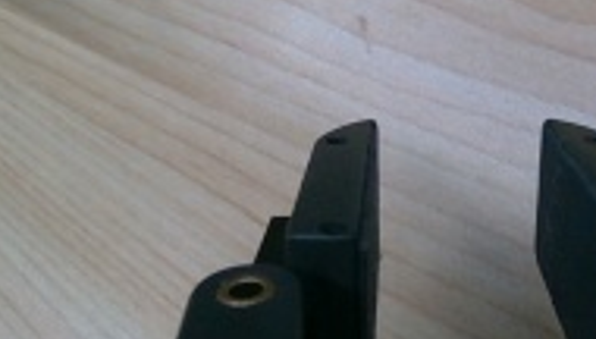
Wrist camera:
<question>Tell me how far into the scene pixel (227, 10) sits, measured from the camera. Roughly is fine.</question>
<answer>6 in</answer>
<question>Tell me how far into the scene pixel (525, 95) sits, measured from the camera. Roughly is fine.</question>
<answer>5 in</answer>
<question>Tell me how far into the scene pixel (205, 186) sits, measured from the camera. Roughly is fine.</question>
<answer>6 in</answer>
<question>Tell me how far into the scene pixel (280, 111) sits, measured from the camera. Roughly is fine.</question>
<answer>6 in</answer>
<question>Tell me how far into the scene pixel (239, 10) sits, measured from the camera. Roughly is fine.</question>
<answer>6 in</answer>
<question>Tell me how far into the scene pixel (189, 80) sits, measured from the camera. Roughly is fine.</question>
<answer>6 in</answer>
